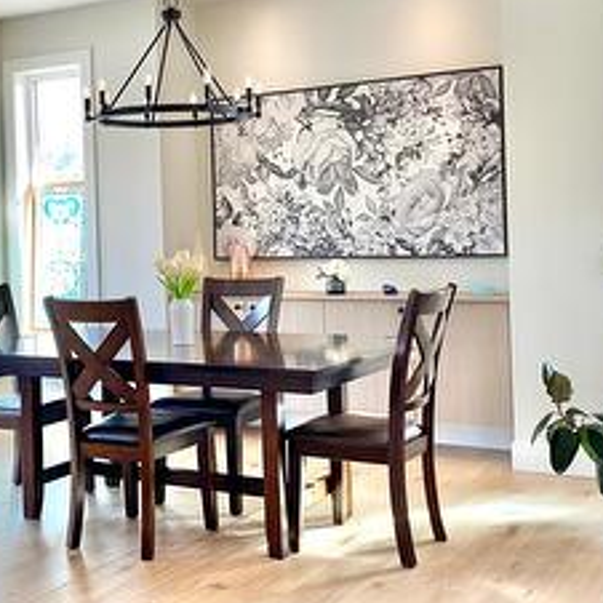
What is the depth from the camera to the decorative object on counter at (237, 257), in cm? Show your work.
Edge pixels: (238, 240), (240, 278)
Real span across the view ≈ 23.4 cm
Span in pixels = sqrt((240 - 238)^2 + (278 - 240)^2) = 38 px
Focal length ≈ 1000 px
Distance = focal length * real span / span in pixels = 1000 * 23.4 / 38 = 615.8 cm
